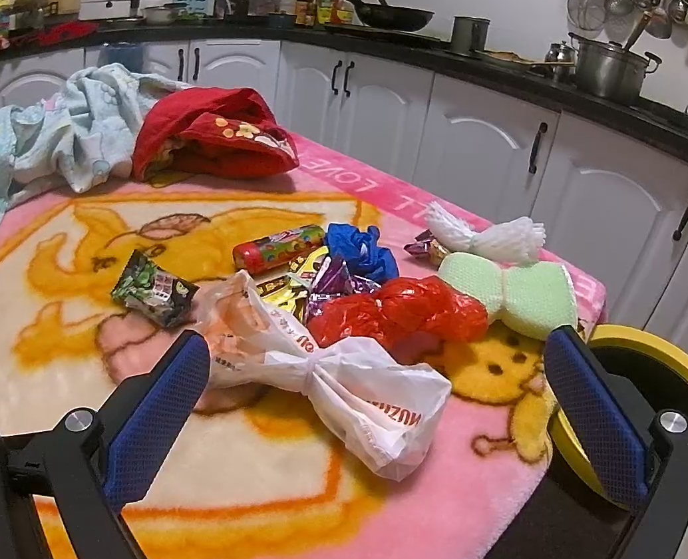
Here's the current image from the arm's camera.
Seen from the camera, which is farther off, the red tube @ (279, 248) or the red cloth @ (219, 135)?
The red cloth
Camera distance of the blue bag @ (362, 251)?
38.7 cm
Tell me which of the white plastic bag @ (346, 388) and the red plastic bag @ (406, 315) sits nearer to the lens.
The white plastic bag
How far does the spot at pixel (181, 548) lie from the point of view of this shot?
16.9 cm
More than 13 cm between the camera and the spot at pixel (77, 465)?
Nope
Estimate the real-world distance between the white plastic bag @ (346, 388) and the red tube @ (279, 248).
17.9 cm
